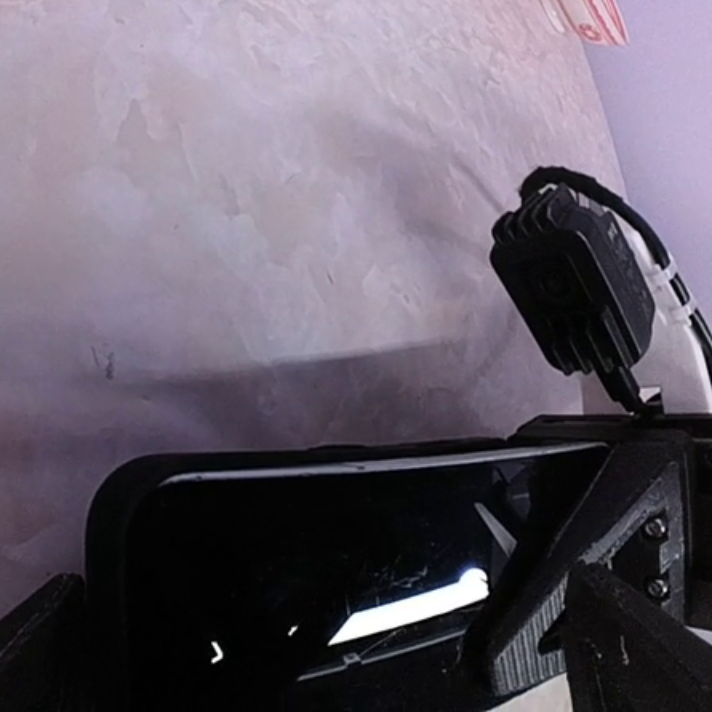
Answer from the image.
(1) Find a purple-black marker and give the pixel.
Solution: purple-black marker not found
